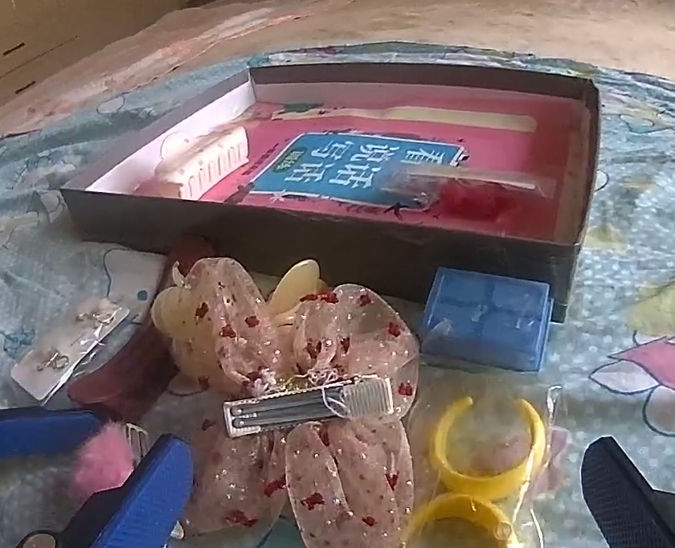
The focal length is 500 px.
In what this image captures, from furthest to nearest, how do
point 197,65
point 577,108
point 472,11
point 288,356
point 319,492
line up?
point 472,11 → point 197,65 → point 577,108 → point 288,356 → point 319,492

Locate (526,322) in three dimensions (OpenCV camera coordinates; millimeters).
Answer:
(61, 15, 151)

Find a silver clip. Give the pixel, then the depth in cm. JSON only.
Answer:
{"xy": [307, 398], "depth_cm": 13.1}

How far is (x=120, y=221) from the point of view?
25.9 cm

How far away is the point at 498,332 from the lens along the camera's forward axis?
15.2 cm

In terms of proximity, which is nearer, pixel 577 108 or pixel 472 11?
pixel 577 108

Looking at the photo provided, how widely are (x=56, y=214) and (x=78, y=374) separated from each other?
0.625ft

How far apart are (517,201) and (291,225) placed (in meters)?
0.117

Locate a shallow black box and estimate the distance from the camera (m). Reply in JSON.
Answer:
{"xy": [392, 254], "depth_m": 0.188}

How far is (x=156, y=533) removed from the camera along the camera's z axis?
8.6 centimetres

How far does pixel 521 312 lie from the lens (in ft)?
0.504

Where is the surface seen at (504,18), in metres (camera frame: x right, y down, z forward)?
(0.242, -0.394, 0.648)

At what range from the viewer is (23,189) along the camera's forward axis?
40.2 centimetres

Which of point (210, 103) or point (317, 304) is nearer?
point (317, 304)

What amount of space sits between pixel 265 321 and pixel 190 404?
0.062 metres

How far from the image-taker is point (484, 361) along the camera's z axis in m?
0.157

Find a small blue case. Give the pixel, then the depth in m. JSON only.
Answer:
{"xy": [488, 318], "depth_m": 0.155}

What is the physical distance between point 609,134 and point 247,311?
0.297 metres

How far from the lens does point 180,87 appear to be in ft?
1.778

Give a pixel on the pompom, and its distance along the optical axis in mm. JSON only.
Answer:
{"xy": [103, 463], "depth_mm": 135}

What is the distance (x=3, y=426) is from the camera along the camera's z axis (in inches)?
5.62
